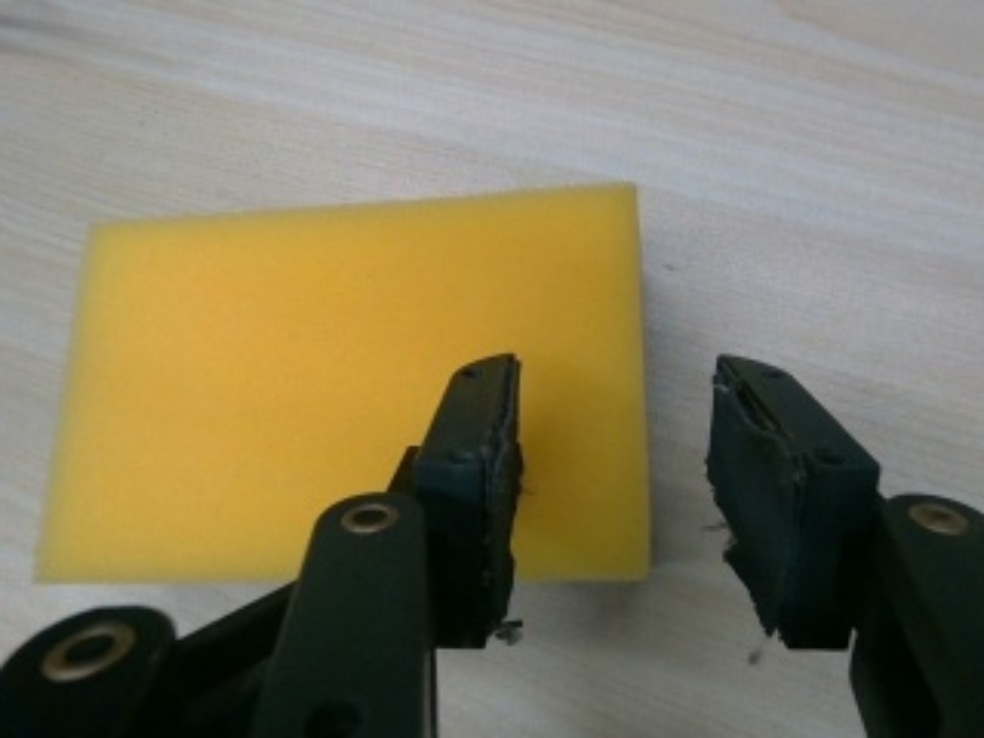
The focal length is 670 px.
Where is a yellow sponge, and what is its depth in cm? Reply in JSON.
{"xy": [281, 330], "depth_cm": 12.4}
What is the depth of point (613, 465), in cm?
11.5
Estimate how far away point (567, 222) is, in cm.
12.4
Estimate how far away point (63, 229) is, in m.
0.176
